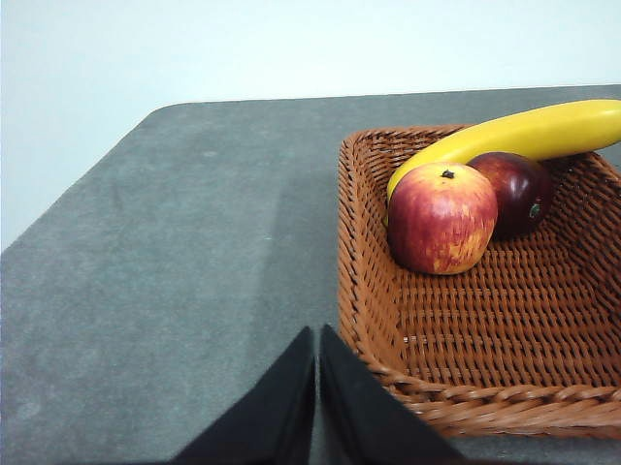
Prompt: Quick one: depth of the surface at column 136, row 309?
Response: 12.2 inches.

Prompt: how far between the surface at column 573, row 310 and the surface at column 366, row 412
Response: 9.8 inches.

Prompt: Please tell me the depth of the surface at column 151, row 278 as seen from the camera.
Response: 13.2 inches.

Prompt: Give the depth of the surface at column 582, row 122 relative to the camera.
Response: 12.3 inches.

